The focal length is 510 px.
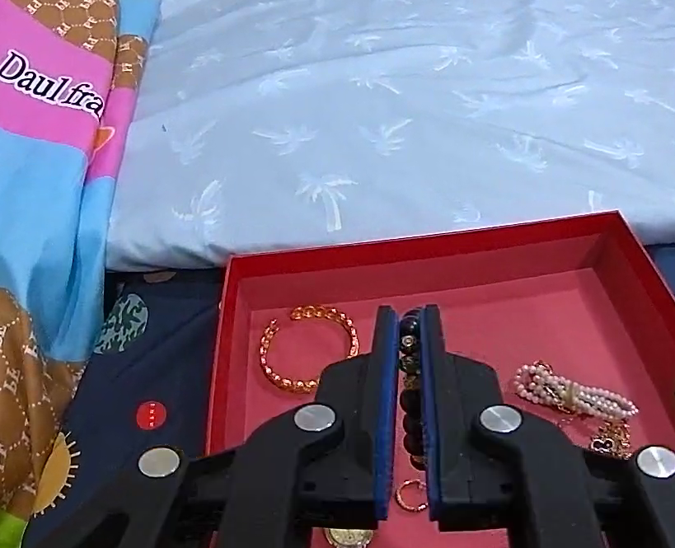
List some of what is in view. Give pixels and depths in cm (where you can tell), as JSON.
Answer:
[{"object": "gold chain bracelet", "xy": [309, 349]}, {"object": "pearl bracelet", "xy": [573, 391]}, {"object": "beads", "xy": [410, 378]}, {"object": "red tray", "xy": [449, 263], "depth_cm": 29.7}, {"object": "pale blue pillow", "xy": [490, 88], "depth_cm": 41.6}]

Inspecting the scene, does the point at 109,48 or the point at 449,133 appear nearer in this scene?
the point at 449,133

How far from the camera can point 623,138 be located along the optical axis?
35.1 centimetres

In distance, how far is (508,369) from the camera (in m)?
0.27

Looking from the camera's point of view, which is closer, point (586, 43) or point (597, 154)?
point (597, 154)

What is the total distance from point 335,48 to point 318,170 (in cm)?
20.4

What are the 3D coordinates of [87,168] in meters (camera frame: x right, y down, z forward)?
(-0.196, -0.073, 0.354)

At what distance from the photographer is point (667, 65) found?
439 mm

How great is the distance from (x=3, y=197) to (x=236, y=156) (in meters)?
0.18

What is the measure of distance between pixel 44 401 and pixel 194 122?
255 mm

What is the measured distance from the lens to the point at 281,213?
327 mm

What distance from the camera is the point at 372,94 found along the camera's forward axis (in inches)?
16.41

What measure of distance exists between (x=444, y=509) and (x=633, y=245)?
0.25 m

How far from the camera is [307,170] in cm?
35.5

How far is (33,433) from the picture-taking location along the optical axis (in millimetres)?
258

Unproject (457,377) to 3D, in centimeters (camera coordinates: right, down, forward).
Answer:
(2.2, 2.0, 9.5)

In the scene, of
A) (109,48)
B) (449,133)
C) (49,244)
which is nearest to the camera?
(49,244)

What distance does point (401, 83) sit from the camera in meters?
0.43
